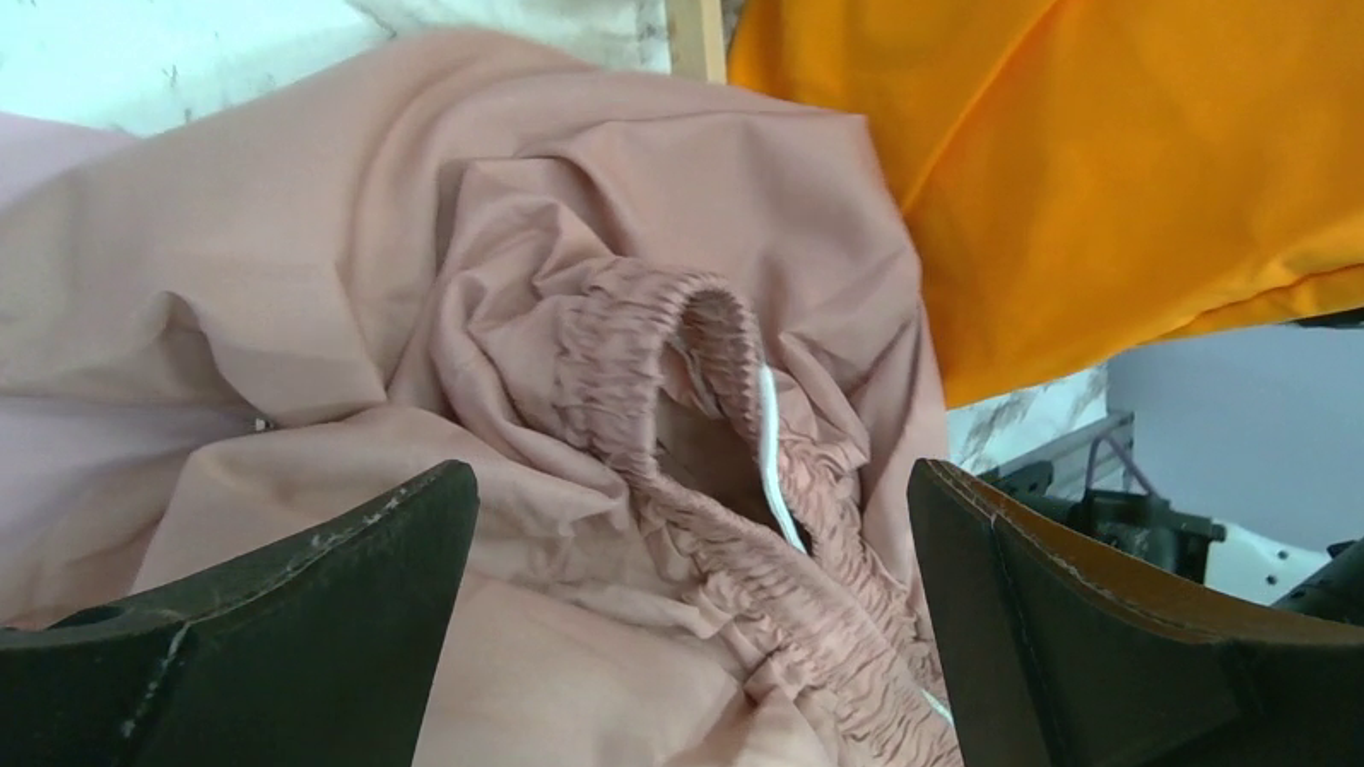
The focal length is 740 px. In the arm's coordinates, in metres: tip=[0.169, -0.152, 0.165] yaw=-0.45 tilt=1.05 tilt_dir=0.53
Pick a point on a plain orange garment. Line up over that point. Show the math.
Plain orange garment: pixel (1159, 125)
Going straight down, the gripper lands at: (509, 435)
Offset right in the image: about 0.140 m
Offset up in the image: about 0.088 m
Image right, in the arm's axes = (cos(yaw), sin(yaw)) = (cos(-0.45), sin(-0.45)) = (0.900, -0.435)
Image up, in the arm's axes = (-sin(yaw), cos(yaw)) = (0.435, 0.900)
Move = offset right * image right + offset up * image up = 0.140 * (0.900, -0.435) + 0.088 * (0.435, 0.900) = (0.164, 0.018) m
Target = tip + move = (0.169, -0.152) + (0.164, 0.018) = (0.333, -0.134) m
Length of the move = sqrt(0.164^2 + 0.018^2) = 0.165 m
Lined up before the move (within 0.02 m)? 0.165 >= 0.02, so no
